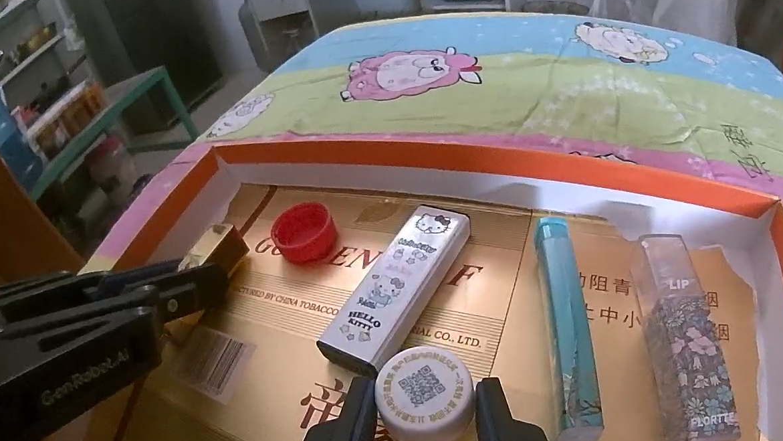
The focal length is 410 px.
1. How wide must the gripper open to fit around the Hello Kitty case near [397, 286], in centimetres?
2.7 centimetres
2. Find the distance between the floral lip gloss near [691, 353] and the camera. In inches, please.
4.3 inches
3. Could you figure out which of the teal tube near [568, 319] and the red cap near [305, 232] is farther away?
the red cap
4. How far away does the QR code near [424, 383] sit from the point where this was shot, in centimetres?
11.9 centimetres
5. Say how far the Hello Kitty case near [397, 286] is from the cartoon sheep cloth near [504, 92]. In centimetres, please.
18.4 centimetres
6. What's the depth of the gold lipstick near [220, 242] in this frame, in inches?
7.0 inches
